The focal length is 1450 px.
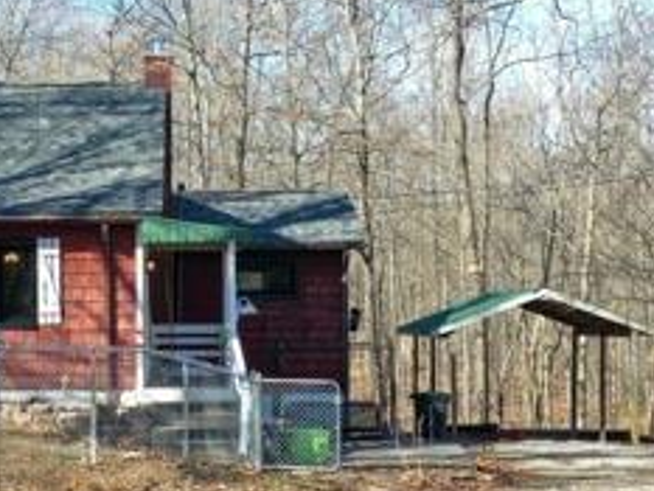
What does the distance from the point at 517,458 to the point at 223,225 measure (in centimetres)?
555

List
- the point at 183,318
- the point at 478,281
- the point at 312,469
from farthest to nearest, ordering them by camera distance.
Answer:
the point at 478,281
the point at 183,318
the point at 312,469

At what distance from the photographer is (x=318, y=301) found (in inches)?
1004

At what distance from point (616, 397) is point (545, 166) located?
10.0 meters

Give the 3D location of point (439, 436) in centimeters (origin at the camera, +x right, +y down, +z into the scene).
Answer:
(200, 343, 2635)

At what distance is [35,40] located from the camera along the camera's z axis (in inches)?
1686

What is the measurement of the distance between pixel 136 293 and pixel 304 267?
19.3ft

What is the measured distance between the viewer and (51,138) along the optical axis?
21.7 metres

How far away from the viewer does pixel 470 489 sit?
16.6 meters

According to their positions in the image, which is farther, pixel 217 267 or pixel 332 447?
pixel 217 267

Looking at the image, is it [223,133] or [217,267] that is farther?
[223,133]

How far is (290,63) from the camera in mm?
40987

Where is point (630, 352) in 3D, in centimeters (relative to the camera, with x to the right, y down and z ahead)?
(996, 352, 4895)

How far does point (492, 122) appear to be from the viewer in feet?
155

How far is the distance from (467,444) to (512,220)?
25653 mm

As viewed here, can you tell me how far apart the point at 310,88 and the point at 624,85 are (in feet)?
30.3

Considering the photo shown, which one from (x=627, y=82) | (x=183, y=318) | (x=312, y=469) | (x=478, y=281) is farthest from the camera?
(x=627, y=82)

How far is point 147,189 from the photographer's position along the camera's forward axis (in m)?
20.0

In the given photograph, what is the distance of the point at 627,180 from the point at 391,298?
10414 mm

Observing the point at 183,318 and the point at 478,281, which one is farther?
the point at 478,281

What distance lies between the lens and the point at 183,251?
24.0 m

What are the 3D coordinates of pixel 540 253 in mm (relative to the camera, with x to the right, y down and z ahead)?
(7013, 271, 48722)

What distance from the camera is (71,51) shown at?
147 feet
